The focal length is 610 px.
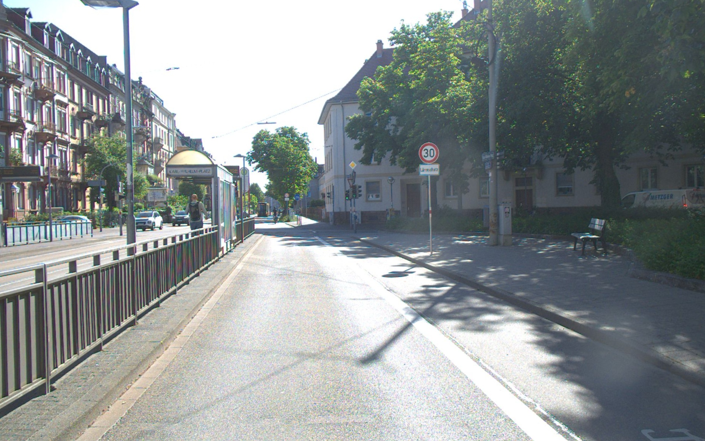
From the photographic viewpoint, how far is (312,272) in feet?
47.6

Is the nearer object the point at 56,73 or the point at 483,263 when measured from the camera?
the point at 483,263

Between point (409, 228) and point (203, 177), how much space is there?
14908mm

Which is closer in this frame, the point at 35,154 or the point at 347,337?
the point at 347,337

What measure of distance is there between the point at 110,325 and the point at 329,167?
52744mm

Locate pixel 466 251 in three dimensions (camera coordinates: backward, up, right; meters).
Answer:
(-18.16, -0.89, 3.40)

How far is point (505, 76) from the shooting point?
25.3 metres

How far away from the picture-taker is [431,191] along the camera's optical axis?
4721cm

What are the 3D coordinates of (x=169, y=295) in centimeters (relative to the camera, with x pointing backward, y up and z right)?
(-993, -116, -295)

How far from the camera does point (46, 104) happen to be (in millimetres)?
56681

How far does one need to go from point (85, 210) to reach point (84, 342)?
6740 cm

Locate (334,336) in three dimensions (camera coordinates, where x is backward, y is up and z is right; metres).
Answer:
(-7.31, -1.32, -0.21)

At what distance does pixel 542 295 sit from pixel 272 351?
496 centimetres

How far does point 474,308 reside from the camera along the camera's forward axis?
30.1 feet

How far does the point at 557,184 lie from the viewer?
1793 inches

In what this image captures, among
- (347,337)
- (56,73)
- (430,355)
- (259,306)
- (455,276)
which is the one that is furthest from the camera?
(56,73)

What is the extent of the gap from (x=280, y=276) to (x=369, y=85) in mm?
32785

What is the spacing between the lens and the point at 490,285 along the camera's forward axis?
36.7 feet

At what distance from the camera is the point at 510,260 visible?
49.2ft

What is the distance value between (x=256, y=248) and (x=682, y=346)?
18.5 meters

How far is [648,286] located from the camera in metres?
9.76

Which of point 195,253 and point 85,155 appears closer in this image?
point 195,253

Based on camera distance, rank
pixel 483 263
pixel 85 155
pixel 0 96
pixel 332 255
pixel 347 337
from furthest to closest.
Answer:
1. pixel 85 155
2. pixel 0 96
3. pixel 332 255
4. pixel 483 263
5. pixel 347 337
